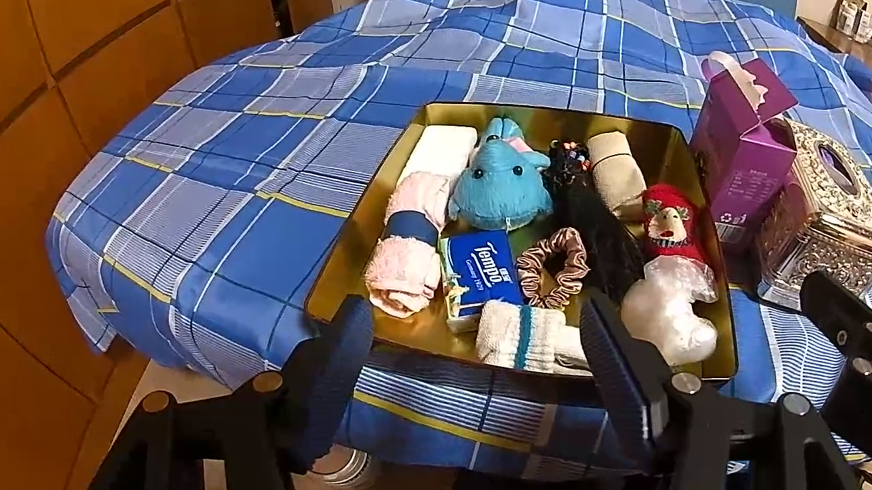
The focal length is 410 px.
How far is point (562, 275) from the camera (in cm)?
27.2
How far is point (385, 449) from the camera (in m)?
0.252
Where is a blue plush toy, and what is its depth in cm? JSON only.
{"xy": [501, 187], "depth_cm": 31.1}
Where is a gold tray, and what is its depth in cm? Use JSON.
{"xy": [669, 147], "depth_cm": 39.3}
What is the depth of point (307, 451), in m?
0.064
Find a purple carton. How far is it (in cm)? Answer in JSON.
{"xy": [743, 167], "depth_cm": 26.1}
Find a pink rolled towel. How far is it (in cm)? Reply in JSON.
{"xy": [408, 250], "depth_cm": 28.9}
